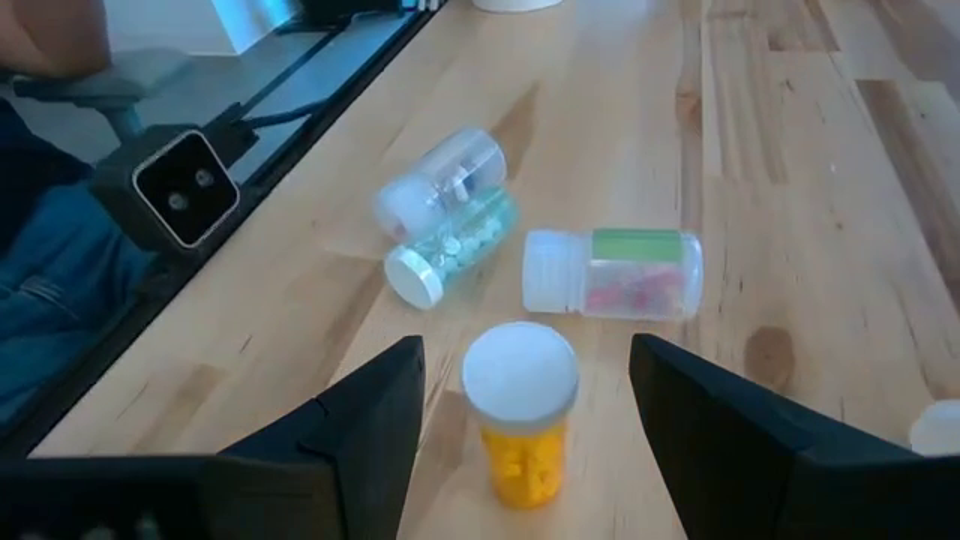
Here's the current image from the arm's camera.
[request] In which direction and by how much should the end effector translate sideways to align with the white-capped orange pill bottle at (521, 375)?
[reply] left: 0.4cm
